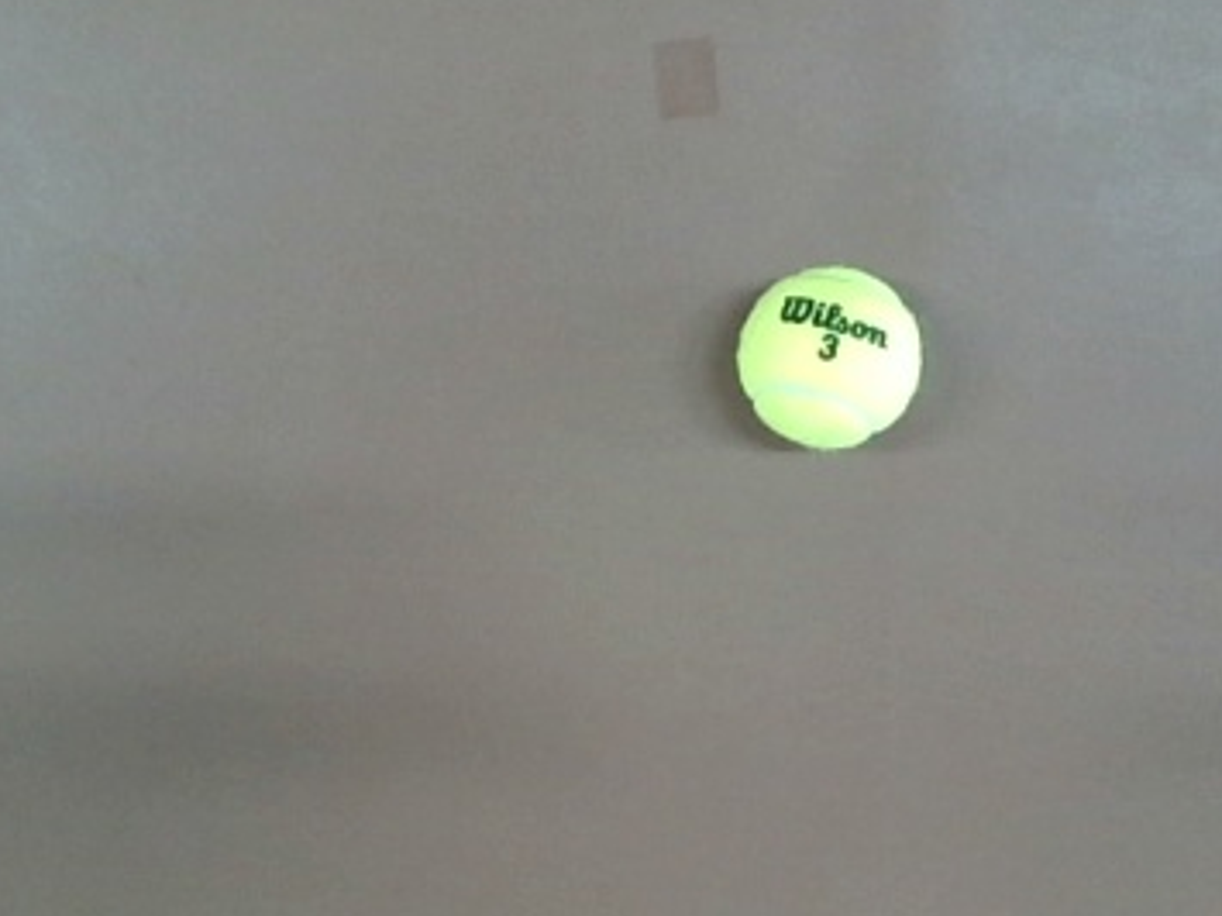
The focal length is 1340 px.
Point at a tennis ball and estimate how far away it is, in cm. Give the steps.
Location: (831, 339)
Endpoints: (754, 401), (908, 309)
Size in pixels = √((908 − 754)² + (401 − 309)²) = 179 px
Real size ≈ 6.6 cm
Depth = focal length × real size ÷ size in pixels = 1340 × 6.6 ÷ 179 = 49.4 cm
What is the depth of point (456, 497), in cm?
55.5
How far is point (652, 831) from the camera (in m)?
0.58
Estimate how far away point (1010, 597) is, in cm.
55.6
